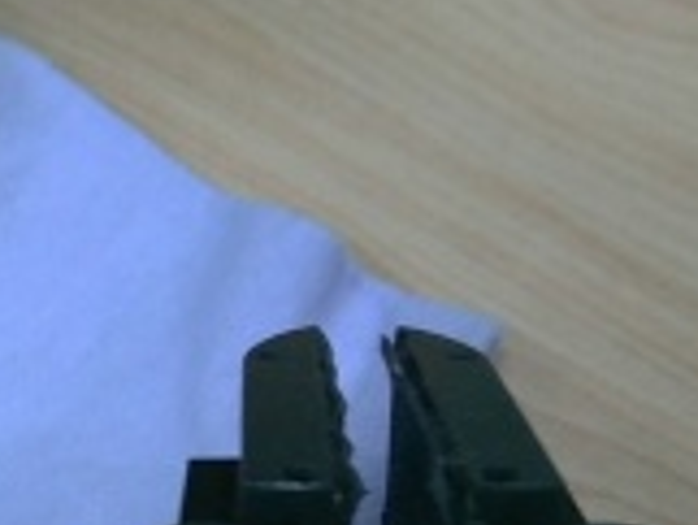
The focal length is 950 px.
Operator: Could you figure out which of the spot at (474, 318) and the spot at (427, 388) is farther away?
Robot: The spot at (474, 318) is deeper.
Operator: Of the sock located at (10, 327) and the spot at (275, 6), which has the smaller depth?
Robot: Going with the sock located at (10, 327).
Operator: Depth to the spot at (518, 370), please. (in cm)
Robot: It's about 15.5 cm away.
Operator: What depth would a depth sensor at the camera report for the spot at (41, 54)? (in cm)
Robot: I'd say 20.5 cm.
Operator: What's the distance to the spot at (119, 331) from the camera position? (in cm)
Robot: The depth is 15.9 cm.
